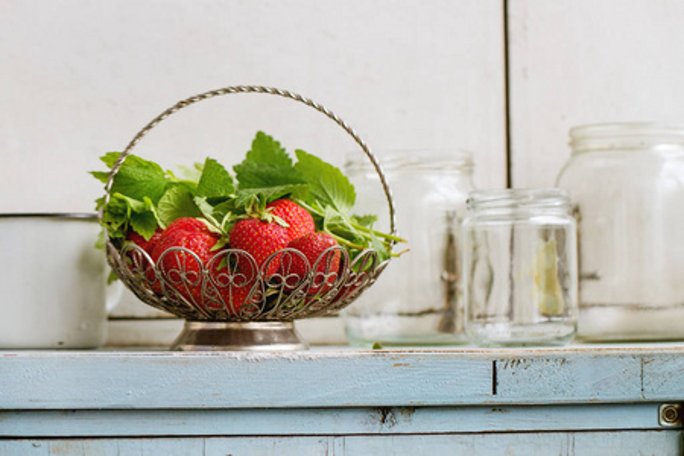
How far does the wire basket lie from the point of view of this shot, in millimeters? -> 723 millimetres
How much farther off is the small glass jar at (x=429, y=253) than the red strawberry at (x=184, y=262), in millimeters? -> 151 millimetres
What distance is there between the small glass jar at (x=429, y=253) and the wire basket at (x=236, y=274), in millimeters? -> 192 millimetres
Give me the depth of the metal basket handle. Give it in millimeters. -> 772 millimetres
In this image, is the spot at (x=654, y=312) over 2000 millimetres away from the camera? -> No
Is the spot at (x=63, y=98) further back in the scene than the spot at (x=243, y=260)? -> Yes
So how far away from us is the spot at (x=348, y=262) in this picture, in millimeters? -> 739 millimetres
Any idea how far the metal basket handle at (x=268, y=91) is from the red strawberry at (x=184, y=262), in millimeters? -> 123 millimetres
